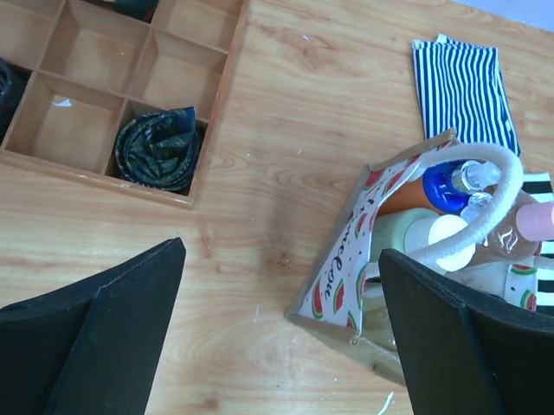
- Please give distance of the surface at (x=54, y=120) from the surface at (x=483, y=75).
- Best guess: 57.5 cm.
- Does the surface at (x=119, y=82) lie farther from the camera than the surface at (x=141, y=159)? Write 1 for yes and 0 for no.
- 1
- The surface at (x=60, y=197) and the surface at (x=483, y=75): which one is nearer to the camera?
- The surface at (x=60, y=197) is the nearer one.
